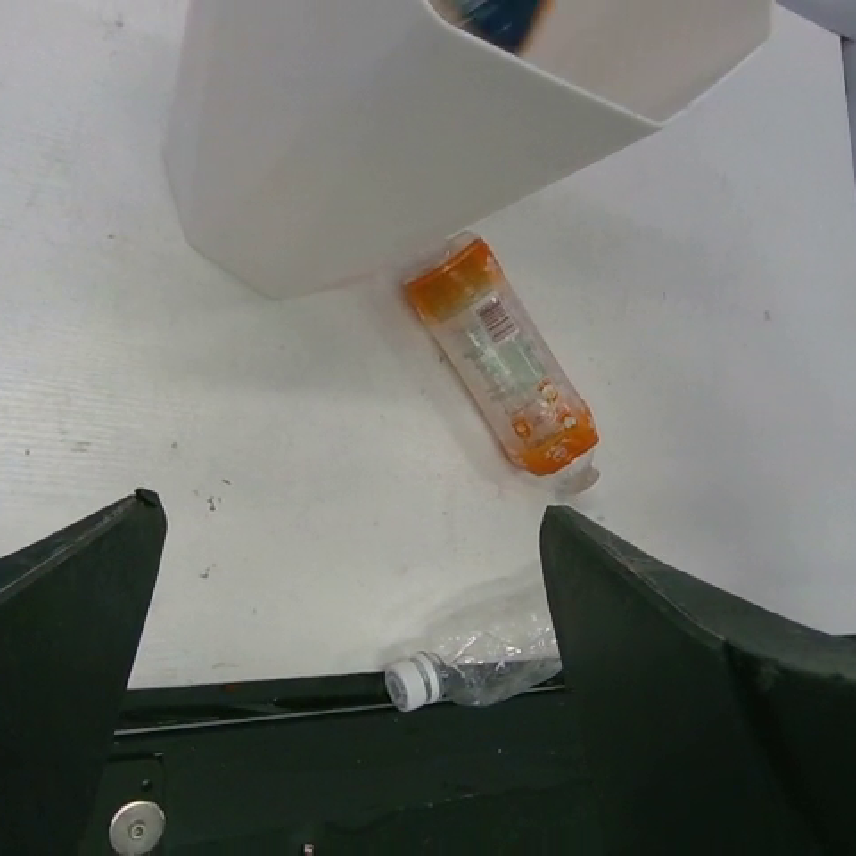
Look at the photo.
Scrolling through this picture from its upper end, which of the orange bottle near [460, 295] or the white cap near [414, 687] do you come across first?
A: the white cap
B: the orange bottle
B
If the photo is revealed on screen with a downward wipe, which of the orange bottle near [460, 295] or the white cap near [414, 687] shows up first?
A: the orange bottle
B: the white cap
A
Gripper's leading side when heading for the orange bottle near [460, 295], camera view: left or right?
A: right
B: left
A
